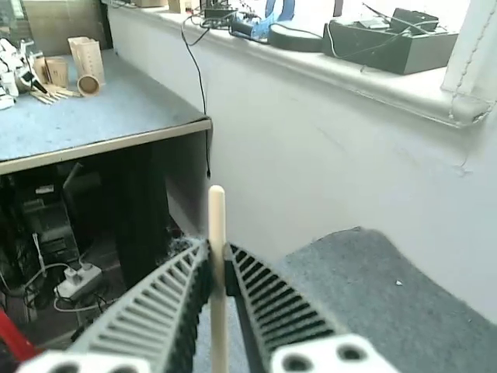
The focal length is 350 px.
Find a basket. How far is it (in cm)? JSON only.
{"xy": [85, 48], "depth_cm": 104.2}
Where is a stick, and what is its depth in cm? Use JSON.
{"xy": [216, 192], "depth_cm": 13.0}
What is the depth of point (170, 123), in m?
0.968
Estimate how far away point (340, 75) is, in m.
0.603
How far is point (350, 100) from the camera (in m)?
0.612
